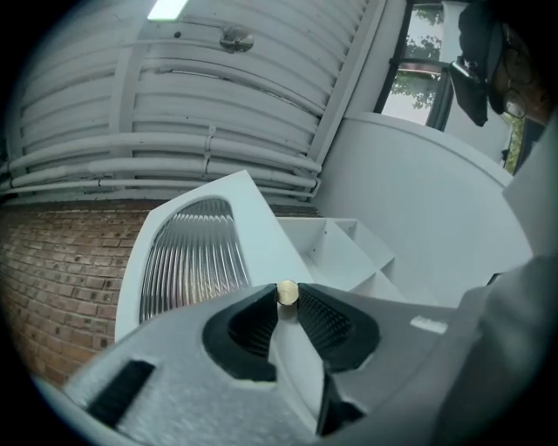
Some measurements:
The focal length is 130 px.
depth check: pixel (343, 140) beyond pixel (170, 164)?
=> yes
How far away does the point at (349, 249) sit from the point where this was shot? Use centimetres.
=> 53.1 centimeters
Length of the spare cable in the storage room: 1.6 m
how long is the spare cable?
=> 1.6 m
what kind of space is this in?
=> It's indoors, in a room with a brick wall, a white ceiling with exposed pipes, and windows.
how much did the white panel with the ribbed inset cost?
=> Can't tell from a photo.
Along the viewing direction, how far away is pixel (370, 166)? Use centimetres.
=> 97.3 centimeters
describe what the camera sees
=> A fisheye view looking up past a gripper with black ribbed fingers at a white panel with a ribbed, shiny inset, with white compartments, pipes and a person's face partly in view at the upper right.
